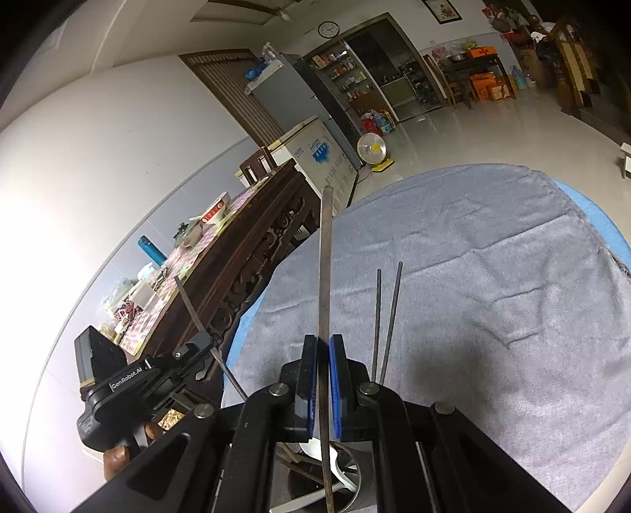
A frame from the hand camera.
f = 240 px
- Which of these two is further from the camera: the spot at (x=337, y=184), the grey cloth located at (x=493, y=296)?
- The spot at (x=337, y=184)
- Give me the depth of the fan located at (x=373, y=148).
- 91.6 inches
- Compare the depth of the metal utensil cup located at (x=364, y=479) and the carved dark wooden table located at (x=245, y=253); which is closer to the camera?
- The metal utensil cup
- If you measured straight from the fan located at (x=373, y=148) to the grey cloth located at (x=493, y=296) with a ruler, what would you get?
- 99.3 inches
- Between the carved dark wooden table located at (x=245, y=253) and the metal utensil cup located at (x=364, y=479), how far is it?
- 25.6 inches
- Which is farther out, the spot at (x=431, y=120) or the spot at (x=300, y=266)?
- The spot at (x=431, y=120)
